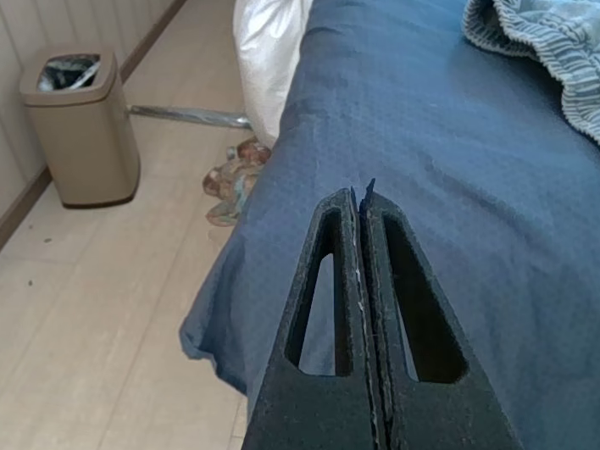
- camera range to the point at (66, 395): 104.6 cm.
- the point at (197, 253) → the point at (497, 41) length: 91.1 cm.
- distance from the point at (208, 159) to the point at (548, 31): 115.9 cm.
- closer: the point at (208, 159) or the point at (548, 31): The point at (548, 31).
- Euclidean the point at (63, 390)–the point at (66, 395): 1.4 cm.
